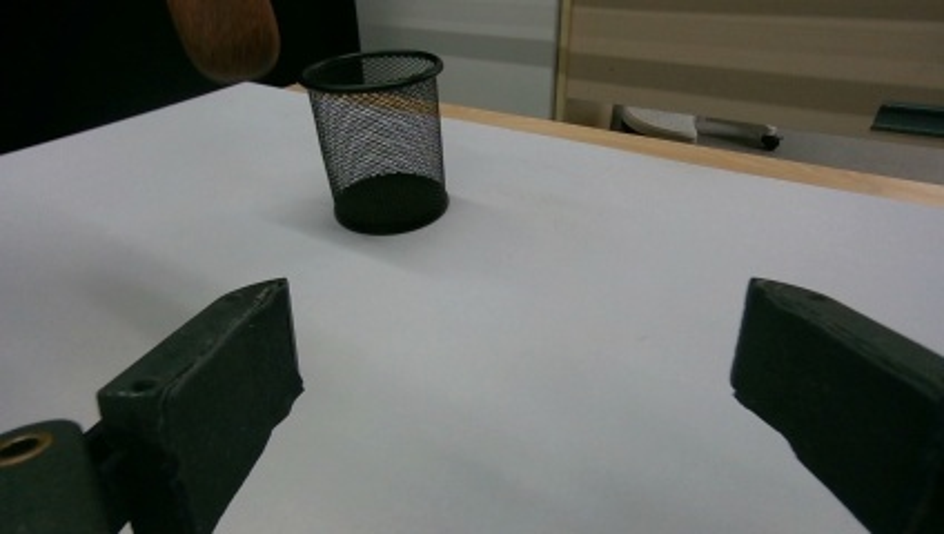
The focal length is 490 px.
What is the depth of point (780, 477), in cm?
17.8
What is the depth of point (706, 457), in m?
0.186
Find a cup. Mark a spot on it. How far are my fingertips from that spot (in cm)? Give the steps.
Where the fingertips would meet: pixel (509, 294), depth ≈ 11.2 cm
Cup: pixel (372, 87), depth ≈ 26.8 cm
Forward = object depth - fingertip depth = 26.8 - 11.2 = 15.6 cm
Right of the fingertips ≈ -6.3 cm
Down from the fingertips ≈ -10.6 cm
Straight-line distance = sqrt(forward^2 + right^2 + down^2) = sqrt(15.6^2 + (-6.3)^2 + (-10.6)^2) = 19.9 cm
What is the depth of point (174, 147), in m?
0.466
